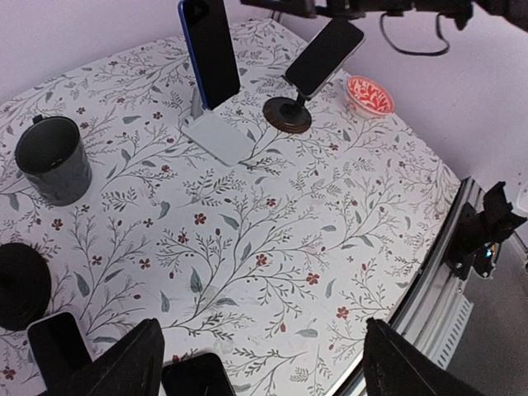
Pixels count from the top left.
(1) Need to align with the dark phone at (200, 375): what's my horizontal and vertical correction?
a. left: 7 centimeters, down: 20 centimeters
b. left: 7 centimeters, up: 20 centimeters
c. right: 7 centimeters, up: 20 centimeters
d. right: 7 centimeters, down: 20 centimeters
Solution: a.
(2) How far is it, along the gripper's heading, from the fingertips to the round-based stand at (285, 113)?
a. 70 centimeters
b. 45 centimeters
c. 109 centimeters
d. 170 centimeters
Solution: b.
(3) The phone stand at (229, 146) within 20 centimeters of the fingers' ends?
a. No
b. Yes
Solution: a.
(4) Where does the round-based stand at (285, 113) sit, left or right, with respect to the gripper?
a. right
b. left
Solution: a.
